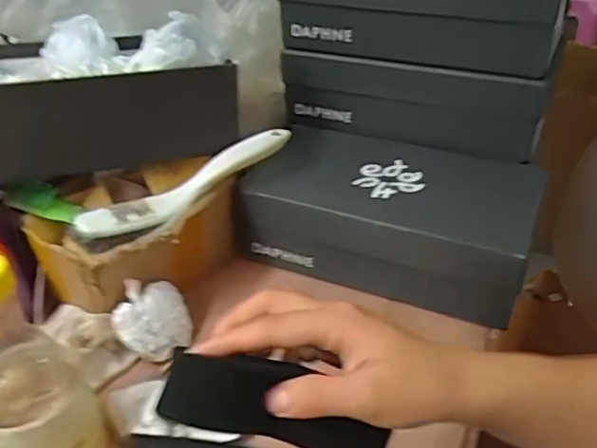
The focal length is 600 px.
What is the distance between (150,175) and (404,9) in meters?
0.320

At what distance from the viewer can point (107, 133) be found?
0.570 meters

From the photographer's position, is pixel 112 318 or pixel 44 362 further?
pixel 112 318

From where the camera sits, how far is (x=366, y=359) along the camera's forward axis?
0.978 ft

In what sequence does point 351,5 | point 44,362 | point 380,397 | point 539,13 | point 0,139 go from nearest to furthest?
point 380,397 → point 44,362 → point 0,139 → point 539,13 → point 351,5

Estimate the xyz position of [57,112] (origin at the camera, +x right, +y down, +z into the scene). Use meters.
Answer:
(-0.215, -0.100, 0.533)

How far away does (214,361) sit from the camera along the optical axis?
0.296 m

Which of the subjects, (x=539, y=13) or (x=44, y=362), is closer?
(x=44, y=362)

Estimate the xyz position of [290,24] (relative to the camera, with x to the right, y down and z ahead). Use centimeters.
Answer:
(-0.9, -23.4, 69.8)

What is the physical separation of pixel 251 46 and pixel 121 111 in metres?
0.212

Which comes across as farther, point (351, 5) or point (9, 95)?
point (351, 5)

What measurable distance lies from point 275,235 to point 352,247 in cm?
8.9

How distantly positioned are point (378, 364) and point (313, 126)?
19.16 inches

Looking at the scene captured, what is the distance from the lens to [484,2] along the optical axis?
588 mm

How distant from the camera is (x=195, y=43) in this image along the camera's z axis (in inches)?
21.86

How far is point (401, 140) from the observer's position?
0.686 m

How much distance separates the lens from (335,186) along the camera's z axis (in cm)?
62.4

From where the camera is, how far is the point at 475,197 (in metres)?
0.700

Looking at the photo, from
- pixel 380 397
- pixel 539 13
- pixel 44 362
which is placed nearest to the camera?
pixel 380 397

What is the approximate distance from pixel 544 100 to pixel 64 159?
1.605ft

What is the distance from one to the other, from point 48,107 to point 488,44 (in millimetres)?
430

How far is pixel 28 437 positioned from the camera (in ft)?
1.339

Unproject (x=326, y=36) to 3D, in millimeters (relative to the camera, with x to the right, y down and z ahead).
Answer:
(33, -216, 687)
